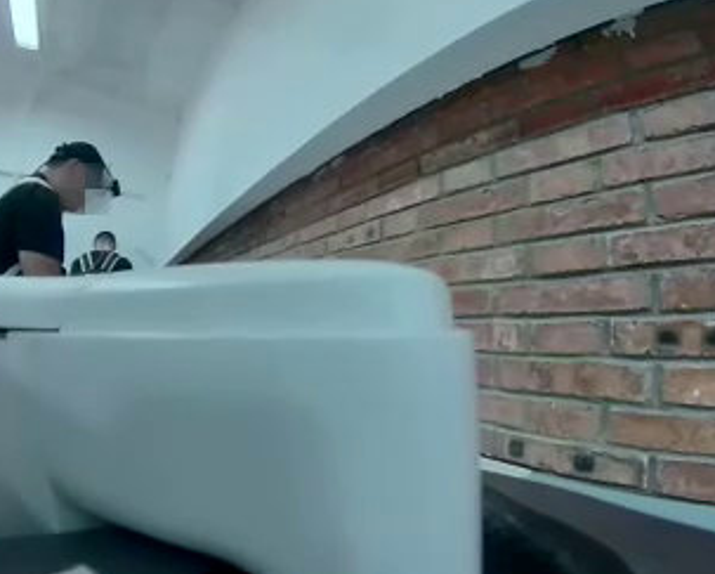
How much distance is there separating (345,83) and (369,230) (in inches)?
13.46

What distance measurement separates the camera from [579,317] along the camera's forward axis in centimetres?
43.2

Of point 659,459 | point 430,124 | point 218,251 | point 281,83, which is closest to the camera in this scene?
point 659,459

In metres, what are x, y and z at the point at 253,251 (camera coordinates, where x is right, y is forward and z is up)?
(-0.448, 1.542, 0.151)

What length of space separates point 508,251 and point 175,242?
2.48m

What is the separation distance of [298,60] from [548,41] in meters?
0.80

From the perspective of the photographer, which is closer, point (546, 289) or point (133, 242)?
point (546, 289)

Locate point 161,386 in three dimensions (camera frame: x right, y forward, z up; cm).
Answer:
(-3.5, 6.0, -1.7)

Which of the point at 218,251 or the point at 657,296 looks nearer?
the point at 657,296

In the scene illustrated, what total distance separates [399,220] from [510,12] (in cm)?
45.8

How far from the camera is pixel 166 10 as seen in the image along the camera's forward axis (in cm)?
213.2

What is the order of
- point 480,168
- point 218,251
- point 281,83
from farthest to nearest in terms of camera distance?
point 218,251 > point 281,83 > point 480,168

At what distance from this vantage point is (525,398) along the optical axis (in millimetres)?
488

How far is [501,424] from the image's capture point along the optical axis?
20.35 inches

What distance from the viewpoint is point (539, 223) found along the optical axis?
496mm

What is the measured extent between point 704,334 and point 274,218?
4.377 feet

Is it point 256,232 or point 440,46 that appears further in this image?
point 256,232

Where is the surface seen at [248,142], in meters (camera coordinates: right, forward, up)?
(-0.410, 1.276, 0.525)

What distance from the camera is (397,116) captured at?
2.394 feet

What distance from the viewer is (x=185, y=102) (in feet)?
10.80

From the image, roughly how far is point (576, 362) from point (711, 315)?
0.19 metres

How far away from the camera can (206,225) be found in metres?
1.70

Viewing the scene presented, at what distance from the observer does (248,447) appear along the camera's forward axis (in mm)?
57
